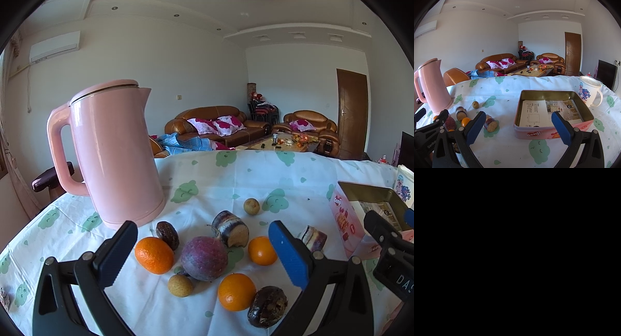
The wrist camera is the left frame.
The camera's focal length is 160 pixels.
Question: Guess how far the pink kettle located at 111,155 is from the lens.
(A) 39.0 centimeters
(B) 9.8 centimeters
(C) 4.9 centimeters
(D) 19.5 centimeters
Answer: D

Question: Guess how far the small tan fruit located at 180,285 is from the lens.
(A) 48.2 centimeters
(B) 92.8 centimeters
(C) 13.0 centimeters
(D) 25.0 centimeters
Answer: C

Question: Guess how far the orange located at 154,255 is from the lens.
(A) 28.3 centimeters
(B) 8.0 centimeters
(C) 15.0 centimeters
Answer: C

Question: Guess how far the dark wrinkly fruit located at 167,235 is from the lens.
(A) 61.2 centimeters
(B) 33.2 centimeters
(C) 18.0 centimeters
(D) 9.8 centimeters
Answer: C

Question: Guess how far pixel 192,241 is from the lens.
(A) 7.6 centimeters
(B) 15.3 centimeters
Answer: B

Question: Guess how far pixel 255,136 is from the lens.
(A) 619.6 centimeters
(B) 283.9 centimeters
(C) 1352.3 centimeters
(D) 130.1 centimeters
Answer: B

